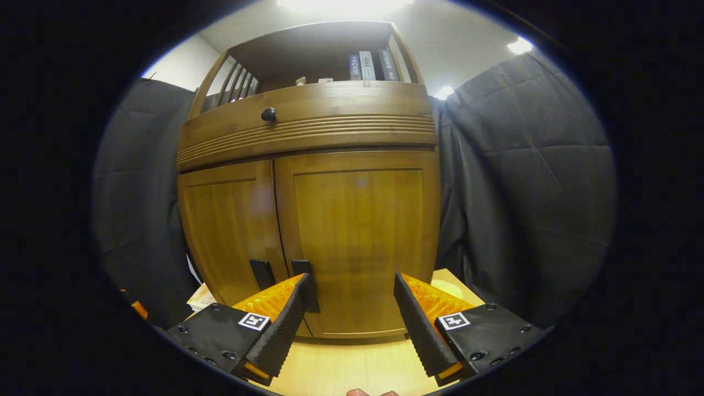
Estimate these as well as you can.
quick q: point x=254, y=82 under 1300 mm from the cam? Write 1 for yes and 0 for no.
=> 1
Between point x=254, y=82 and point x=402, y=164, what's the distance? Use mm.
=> ~862 mm
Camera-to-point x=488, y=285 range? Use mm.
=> ~623 mm
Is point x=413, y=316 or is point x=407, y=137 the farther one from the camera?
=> point x=407, y=137
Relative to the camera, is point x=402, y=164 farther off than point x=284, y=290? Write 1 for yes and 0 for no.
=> 1
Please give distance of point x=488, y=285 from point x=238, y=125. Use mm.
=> ~1221 mm
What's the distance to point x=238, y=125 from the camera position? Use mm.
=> ~260 mm
